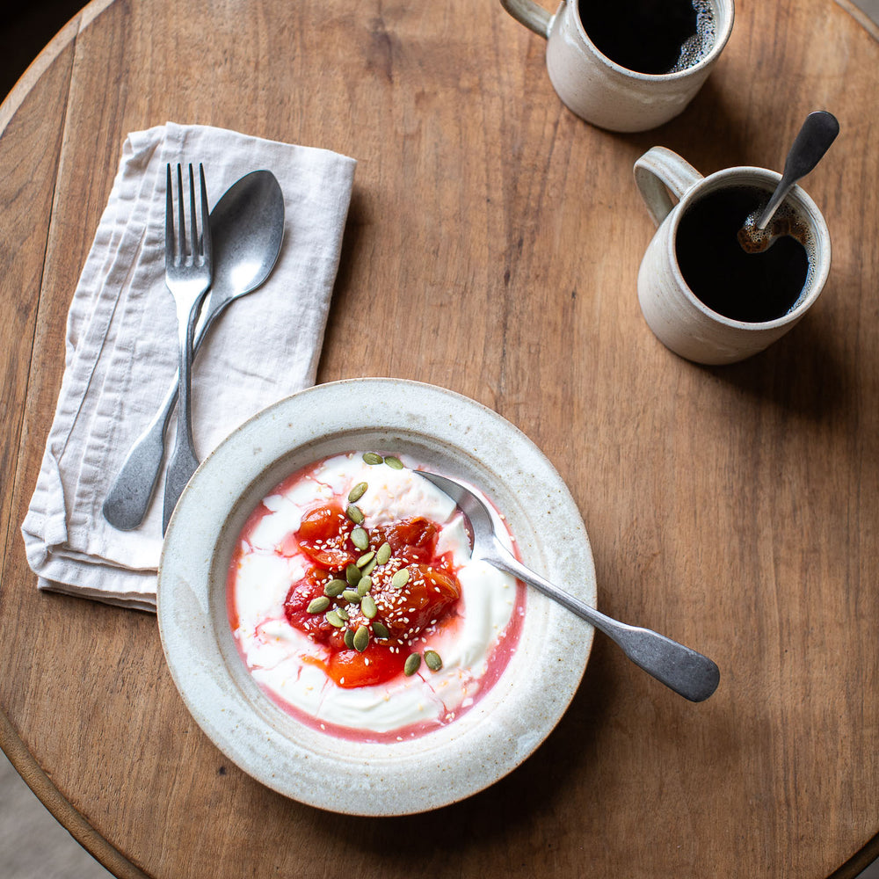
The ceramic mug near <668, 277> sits 0.585 metres from the camera.
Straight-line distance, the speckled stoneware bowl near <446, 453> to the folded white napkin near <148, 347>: 0.174 metres.
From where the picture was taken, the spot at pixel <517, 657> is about 0.570 metres away.
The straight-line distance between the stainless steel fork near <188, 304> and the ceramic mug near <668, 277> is 0.255 metres.
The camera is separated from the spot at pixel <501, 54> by 0.654 metres.
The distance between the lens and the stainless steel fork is 0.612 metres.
